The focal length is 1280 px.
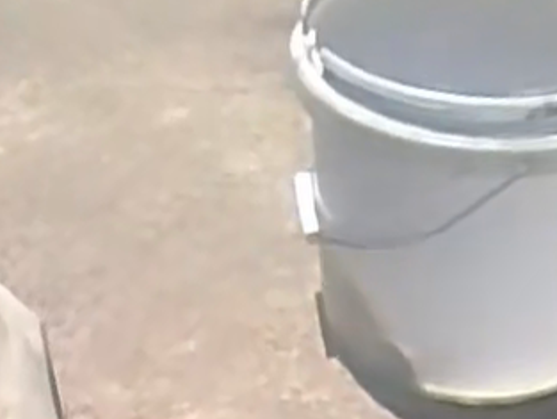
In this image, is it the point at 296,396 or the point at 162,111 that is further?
the point at 162,111

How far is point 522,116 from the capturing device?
0.806 meters

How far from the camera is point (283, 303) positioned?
108.7 centimetres

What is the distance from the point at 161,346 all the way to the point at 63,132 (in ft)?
0.992

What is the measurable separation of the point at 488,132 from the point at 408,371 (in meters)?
0.233

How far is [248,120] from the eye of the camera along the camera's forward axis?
4.402 ft

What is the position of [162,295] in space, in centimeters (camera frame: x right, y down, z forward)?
(-10.2, 7.5, 113.2)

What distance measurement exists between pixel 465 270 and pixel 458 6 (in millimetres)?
209

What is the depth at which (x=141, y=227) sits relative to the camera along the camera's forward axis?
46.04 inches

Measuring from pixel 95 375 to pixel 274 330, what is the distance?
15.0 centimetres

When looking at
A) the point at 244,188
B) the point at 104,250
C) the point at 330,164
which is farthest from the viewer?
the point at 244,188

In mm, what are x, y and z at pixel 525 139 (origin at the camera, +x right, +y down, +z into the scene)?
(154, -44, 819)

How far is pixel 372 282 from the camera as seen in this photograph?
93.5 centimetres

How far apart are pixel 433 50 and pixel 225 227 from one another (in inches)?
9.43

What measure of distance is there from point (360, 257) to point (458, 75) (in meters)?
0.223

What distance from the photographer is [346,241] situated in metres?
0.934

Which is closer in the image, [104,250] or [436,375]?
[436,375]

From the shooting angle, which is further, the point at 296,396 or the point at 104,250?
the point at 104,250

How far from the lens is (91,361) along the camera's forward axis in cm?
103.6

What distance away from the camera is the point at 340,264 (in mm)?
948

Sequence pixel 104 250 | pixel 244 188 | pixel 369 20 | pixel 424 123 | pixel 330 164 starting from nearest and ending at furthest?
pixel 424 123, pixel 330 164, pixel 369 20, pixel 104 250, pixel 244 188

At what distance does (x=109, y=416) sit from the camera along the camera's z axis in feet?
3.266

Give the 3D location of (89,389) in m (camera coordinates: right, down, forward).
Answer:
(-0.150, 0.143, 1.015)
